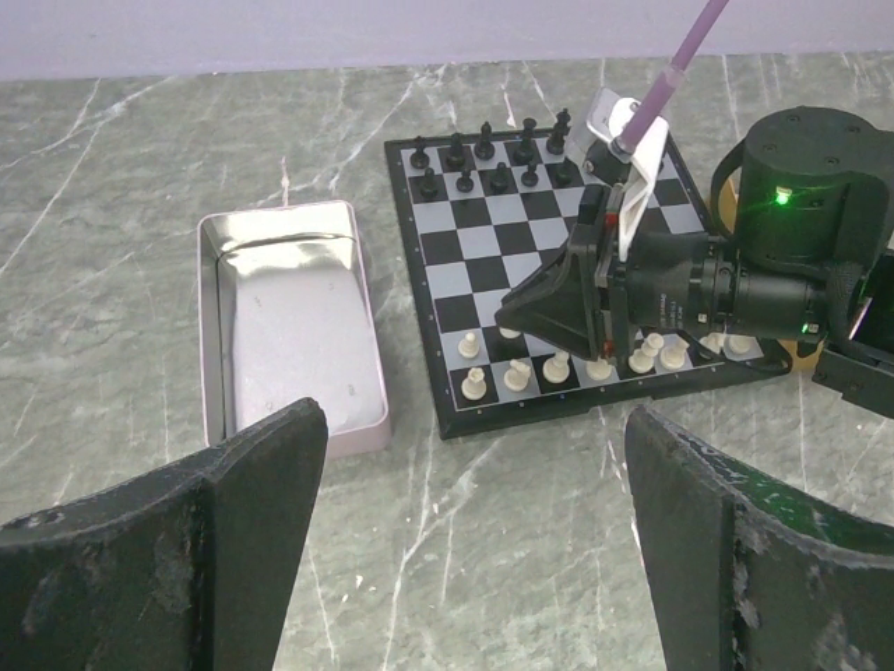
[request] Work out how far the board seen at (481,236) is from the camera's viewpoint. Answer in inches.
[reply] About 20.2 inches.
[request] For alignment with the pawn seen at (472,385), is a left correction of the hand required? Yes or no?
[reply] Yes.
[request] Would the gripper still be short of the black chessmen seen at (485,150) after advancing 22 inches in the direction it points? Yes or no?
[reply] No.
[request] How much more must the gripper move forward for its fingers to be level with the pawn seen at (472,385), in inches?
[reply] About 6.8 inches.
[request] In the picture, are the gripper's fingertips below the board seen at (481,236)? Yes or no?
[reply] Yes.
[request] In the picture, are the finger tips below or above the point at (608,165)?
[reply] Below.
